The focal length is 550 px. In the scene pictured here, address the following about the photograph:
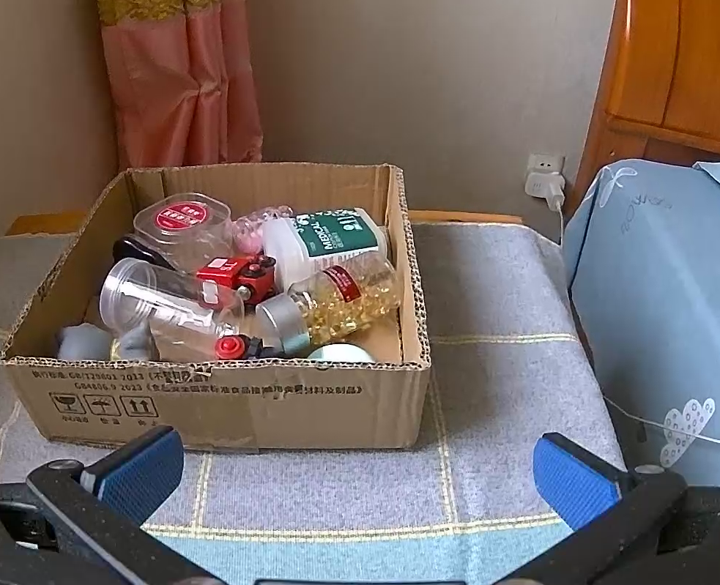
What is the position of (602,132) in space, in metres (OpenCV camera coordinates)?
(0.457, -0.306, 0.929)

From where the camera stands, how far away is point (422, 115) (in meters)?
1.122

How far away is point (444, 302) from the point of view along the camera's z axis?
0.441 m

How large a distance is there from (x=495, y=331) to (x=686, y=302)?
417 millimetres

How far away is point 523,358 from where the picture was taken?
0.395 meters

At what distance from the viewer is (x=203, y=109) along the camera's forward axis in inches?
31.43

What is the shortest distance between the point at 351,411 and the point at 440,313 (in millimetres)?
158

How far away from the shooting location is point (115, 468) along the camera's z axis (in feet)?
0.314

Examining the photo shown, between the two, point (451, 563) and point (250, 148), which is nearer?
point (451, 563)

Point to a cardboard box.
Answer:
(225, 399)

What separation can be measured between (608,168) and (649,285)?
29.3 cm

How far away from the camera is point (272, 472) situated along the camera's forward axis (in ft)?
1.031

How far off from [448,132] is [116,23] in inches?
28.51

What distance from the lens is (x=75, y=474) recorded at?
87 mm

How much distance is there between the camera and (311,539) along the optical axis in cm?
28.2

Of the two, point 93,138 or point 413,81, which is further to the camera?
point 413,81

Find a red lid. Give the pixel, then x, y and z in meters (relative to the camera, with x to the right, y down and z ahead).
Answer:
[183, 221], at (-0.142, -0.058, 0.422)

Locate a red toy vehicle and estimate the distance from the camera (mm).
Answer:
[236, 274], 381 mm

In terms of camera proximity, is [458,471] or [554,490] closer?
[554,490]

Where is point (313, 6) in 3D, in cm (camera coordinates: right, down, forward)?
(-9.2, -56.9, 97.4)
